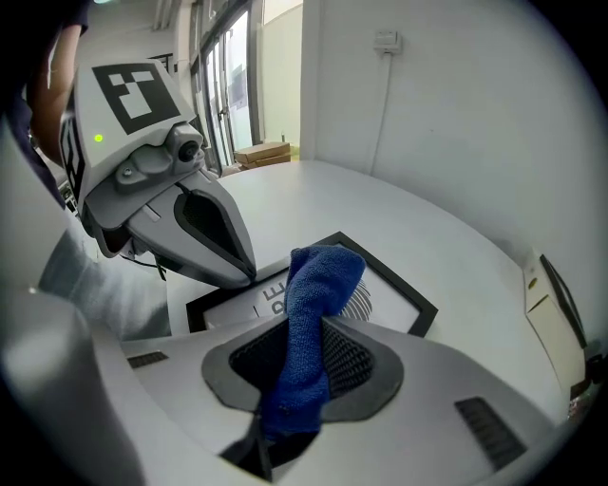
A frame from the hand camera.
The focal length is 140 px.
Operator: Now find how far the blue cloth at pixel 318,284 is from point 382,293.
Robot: approx. 2.9 inches
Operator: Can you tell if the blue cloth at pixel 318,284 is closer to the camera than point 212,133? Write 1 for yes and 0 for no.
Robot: 1
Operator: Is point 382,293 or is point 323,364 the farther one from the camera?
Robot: point 382,293
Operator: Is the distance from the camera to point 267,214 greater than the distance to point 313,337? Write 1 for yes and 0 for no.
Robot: 1
